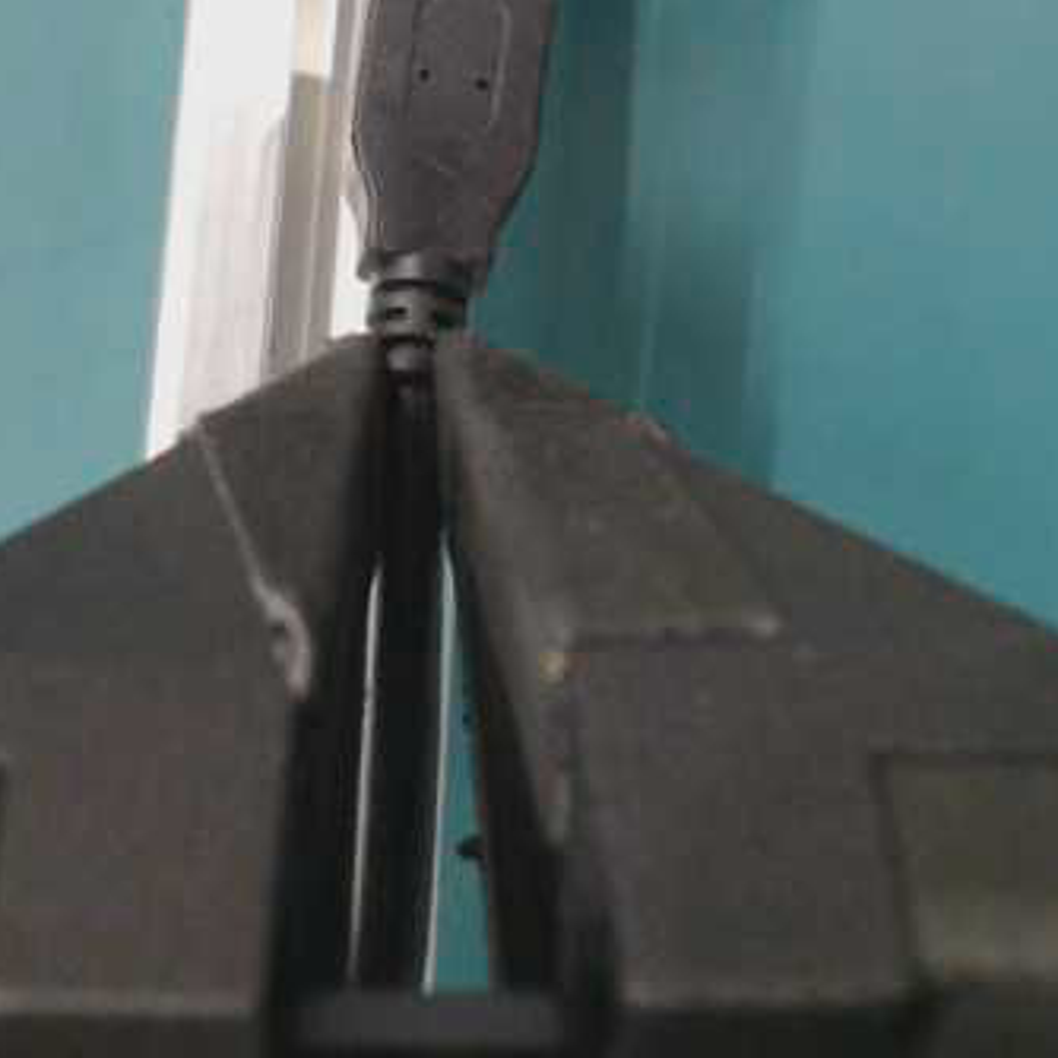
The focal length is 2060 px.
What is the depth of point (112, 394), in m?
0.214
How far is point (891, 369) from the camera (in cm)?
22.5
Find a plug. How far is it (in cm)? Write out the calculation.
Position in the image: (451, 112)
Endpoints: (354, 107), (537, 130)
Apparent size = √((537 − 354)² + (130 − 107)²) = 184 px
Real size ≈ 1.5 cm
Distance = focal length × real size / apparent size = 2060 × 1.5 / 184 = 16.8 cm
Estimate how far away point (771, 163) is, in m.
0.230
